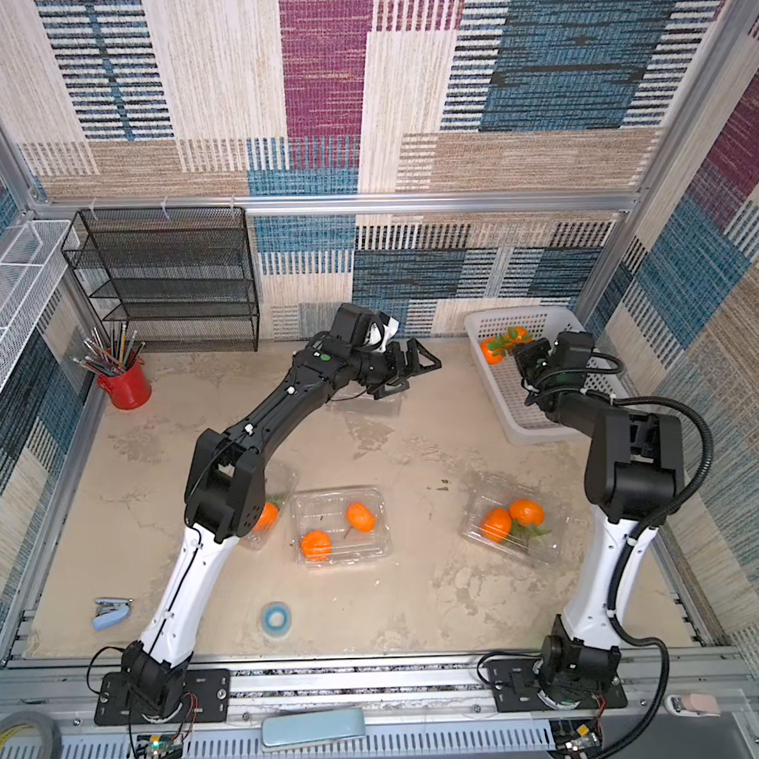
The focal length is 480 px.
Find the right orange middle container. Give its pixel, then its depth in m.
(358, 513), 0.888 m
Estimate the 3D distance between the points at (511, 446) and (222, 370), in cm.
68.5
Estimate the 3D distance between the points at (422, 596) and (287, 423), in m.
0.425
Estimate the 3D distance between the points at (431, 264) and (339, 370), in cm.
49.6
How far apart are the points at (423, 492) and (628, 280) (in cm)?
62.9
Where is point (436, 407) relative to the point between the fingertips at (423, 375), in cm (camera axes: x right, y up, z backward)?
6.0, -6.7, -15.4
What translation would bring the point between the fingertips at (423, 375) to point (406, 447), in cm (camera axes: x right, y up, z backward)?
-1.2, -15.1, -12.3
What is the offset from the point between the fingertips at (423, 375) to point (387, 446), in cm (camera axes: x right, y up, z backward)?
-5.1, -14.9, -12.4
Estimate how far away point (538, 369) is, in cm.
93.6
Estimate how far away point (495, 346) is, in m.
1.088
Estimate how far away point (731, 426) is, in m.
0.783
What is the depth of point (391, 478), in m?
0.992
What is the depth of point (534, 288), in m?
1.162
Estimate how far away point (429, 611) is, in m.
0.832
